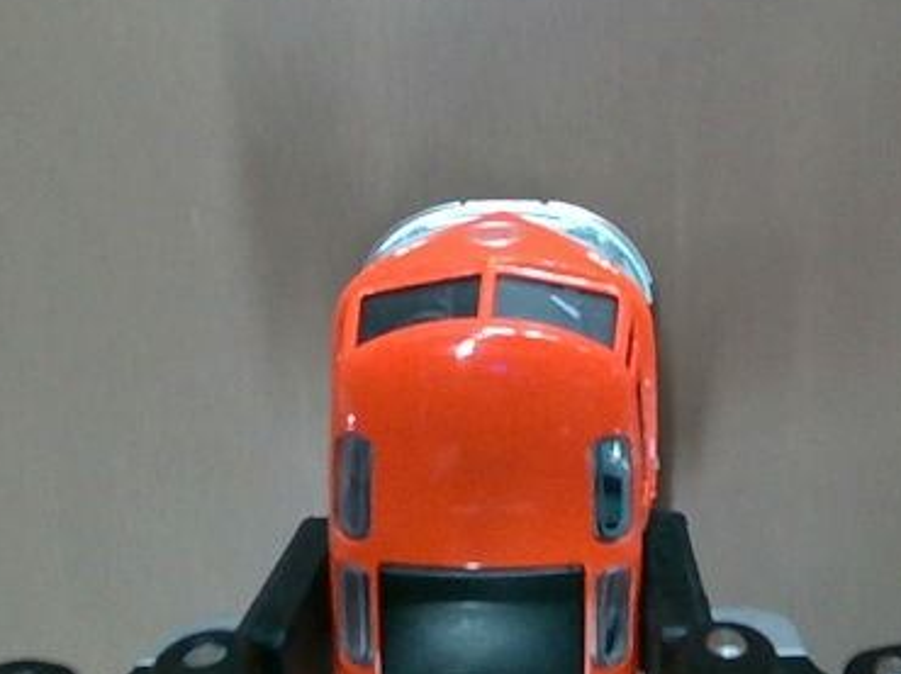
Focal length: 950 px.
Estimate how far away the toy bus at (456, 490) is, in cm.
13.0
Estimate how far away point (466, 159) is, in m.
0.169
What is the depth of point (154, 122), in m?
0.170
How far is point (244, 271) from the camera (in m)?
0.172
